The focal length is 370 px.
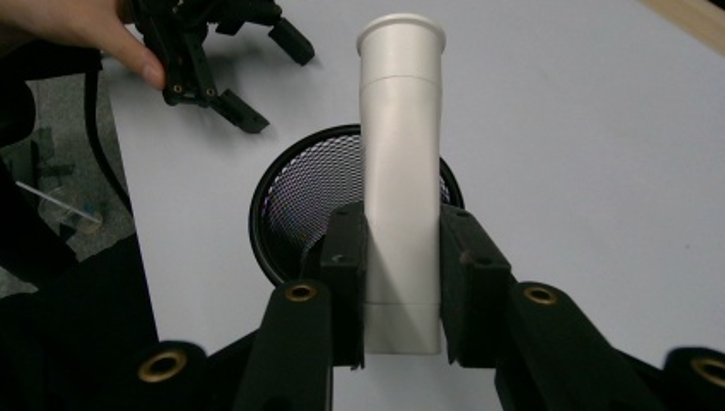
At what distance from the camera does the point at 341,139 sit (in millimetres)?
181

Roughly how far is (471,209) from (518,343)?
0.697 feet

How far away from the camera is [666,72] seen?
1.075 ft

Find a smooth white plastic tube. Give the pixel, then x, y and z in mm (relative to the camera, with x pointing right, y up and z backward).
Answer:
(399, 172), at (9, 8, -92)

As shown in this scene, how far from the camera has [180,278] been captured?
0.250 meters

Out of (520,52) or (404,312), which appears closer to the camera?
(404,312)

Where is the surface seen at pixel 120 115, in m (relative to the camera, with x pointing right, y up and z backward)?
(-0.216, 0.080, -0.331)

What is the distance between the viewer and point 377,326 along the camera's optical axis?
0.089 meters

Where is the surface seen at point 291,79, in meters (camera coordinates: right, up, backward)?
(-0.065, 0.116, -0.343)

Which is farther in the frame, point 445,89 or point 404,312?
point 445,89

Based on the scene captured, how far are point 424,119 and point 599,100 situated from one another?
0.971 ft

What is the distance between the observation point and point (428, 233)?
9.0cm

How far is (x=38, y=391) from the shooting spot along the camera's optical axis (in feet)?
0.848

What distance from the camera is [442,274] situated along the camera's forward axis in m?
0.089

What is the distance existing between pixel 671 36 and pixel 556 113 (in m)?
0.161

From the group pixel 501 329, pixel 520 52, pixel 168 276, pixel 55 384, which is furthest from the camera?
pixel 520 52

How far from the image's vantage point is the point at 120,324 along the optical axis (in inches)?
12.39

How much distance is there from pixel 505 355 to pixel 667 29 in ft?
1.434
